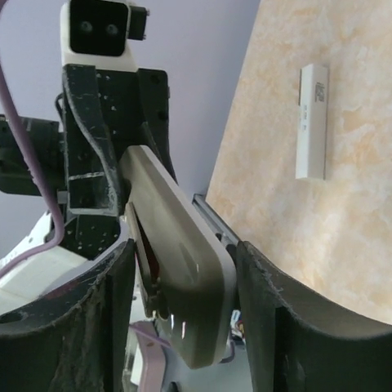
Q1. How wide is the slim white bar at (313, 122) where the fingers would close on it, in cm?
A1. 3.4 cm.

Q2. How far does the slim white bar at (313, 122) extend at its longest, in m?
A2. 0.151 m.

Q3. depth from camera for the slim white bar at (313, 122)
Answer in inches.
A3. 17.8 in.

